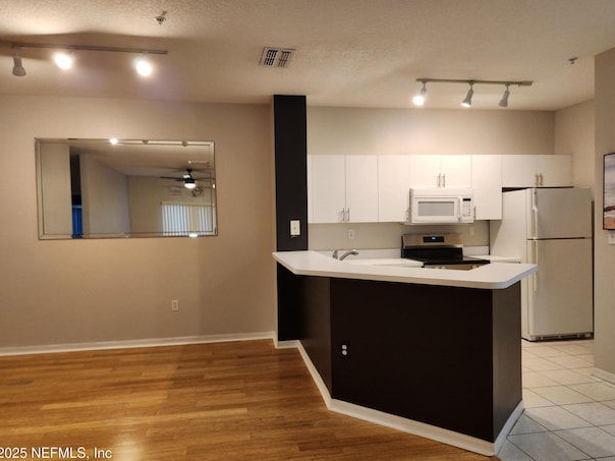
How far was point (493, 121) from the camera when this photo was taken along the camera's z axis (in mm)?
5197

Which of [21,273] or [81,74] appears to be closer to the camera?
[81,74]

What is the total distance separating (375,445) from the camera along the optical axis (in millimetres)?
2541

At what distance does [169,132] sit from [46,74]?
1.21 meters

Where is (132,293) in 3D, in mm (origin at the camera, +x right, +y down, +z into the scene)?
(-1796, 650, 4606)

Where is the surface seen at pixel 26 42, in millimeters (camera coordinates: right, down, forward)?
(-1876, -1260, 3001)

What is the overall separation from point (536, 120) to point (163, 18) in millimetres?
4413

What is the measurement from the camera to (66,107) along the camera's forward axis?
441 cm

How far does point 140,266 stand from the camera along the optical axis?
4.62 meters

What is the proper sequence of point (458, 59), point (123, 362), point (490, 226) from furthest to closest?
point (490, 226), point (123, 362), point (458, 59)

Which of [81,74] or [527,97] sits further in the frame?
[527,97]

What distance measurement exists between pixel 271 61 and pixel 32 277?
3.18 metres

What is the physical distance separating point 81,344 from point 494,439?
3913mm

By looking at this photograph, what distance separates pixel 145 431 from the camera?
110 inches

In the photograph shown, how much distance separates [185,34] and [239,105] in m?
1.85

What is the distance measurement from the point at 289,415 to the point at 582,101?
4.44m

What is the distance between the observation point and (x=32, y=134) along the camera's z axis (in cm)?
437

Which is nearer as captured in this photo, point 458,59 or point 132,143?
point 458,59

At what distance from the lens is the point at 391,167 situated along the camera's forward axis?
15.6 feet

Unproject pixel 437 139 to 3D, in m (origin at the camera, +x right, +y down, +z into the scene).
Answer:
(1.49, -1.04, 5.11)

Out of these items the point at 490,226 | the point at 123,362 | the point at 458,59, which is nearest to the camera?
the point at 458,59

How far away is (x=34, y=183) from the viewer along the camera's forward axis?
4.40 m

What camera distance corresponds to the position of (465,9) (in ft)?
8.56
